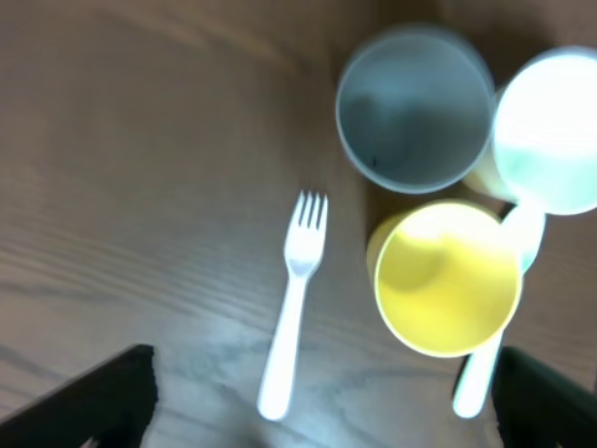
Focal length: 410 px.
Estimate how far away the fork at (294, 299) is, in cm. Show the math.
Physical size ≈ 16.0 cm
Edges: (274, 419), (312, 196)
Size in the image = √((312 − 274)² + (419 − 196)²) = 226 px
Depth = focal length × physical size ÷ size in the image = 410 × 16.0 ÷ 226 = 29.0 cm
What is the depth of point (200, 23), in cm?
26.4
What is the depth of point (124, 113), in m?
0.266
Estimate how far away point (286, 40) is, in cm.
26.8
